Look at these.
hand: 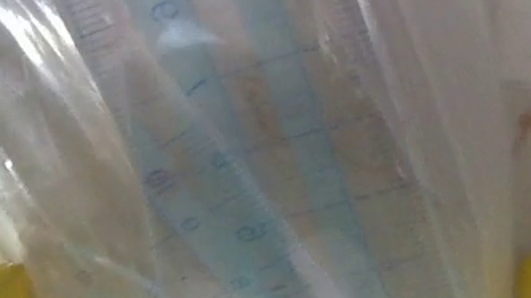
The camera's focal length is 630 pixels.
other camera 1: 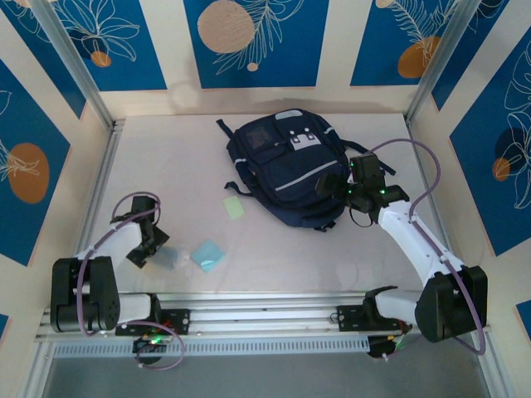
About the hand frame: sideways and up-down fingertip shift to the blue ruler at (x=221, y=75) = 0.8 cm to the left and 3.5 cm up
